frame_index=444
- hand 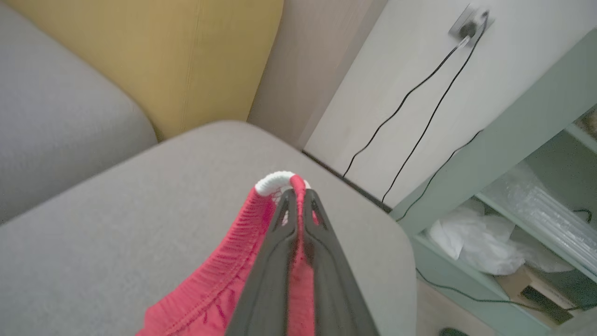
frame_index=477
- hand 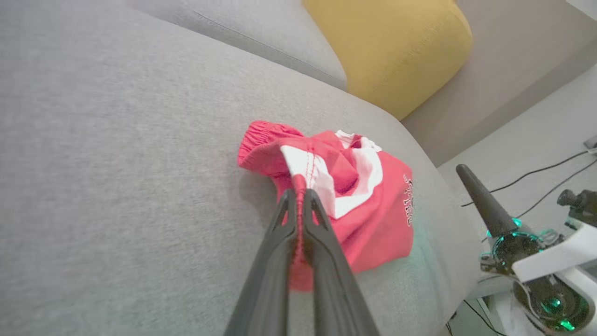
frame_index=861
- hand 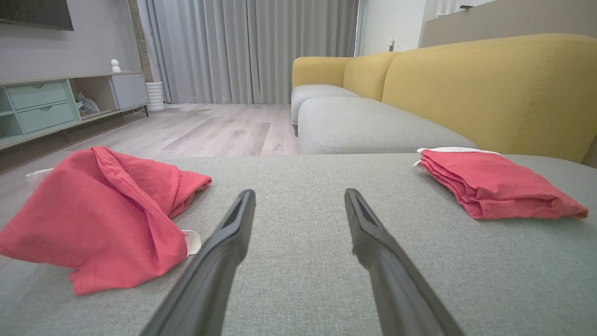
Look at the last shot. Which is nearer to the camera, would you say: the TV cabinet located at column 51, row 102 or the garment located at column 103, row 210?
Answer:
the garment
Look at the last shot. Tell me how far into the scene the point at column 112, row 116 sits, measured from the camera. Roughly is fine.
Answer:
approx. 249 cm
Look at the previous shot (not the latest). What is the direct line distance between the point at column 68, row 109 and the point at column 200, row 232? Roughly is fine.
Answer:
approx. 13 cm
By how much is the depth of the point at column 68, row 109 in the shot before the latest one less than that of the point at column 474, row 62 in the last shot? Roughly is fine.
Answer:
65 cm
